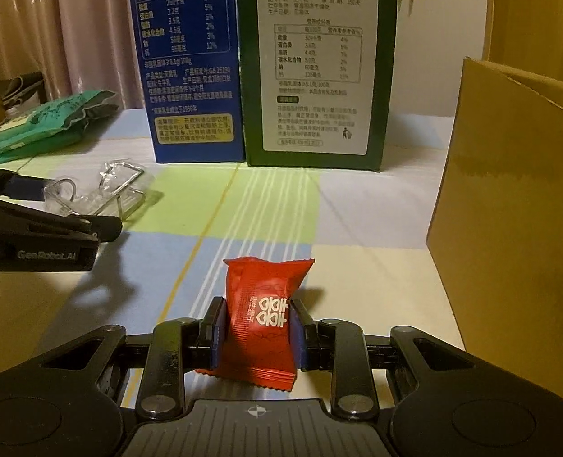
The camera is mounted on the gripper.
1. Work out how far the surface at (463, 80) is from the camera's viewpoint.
15.2 cm.
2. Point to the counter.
(370, 208)
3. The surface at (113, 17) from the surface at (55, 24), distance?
29.5 cm.
